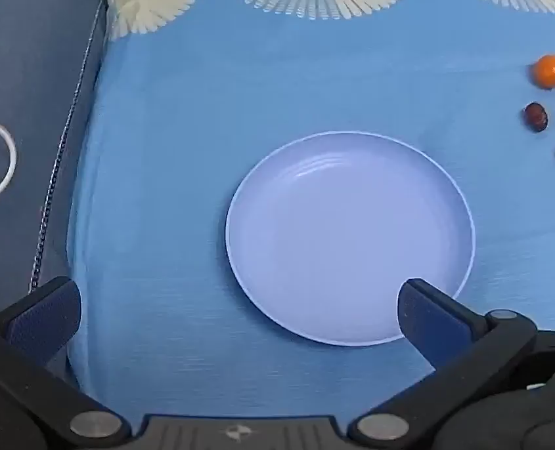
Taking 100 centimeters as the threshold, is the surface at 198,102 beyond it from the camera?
No

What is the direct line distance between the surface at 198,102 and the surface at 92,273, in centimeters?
22.3 centimeters

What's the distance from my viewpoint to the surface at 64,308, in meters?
0.125 meters

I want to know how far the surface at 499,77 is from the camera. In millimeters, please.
504 millimeters

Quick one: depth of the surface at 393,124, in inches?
18.9 inches

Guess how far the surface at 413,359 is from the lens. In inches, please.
13.6 inches

